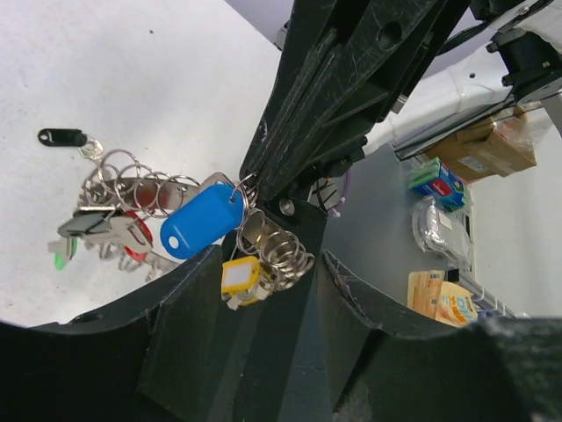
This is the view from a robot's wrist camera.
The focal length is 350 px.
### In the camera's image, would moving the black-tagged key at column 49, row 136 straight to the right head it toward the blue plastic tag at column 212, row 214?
Yes

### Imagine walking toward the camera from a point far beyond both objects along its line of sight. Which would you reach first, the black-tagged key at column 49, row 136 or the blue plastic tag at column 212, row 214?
The black-tagged key

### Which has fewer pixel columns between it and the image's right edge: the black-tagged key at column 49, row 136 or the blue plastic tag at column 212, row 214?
The blue plastic tag

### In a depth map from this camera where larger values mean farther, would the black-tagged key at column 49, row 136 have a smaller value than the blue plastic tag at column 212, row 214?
No

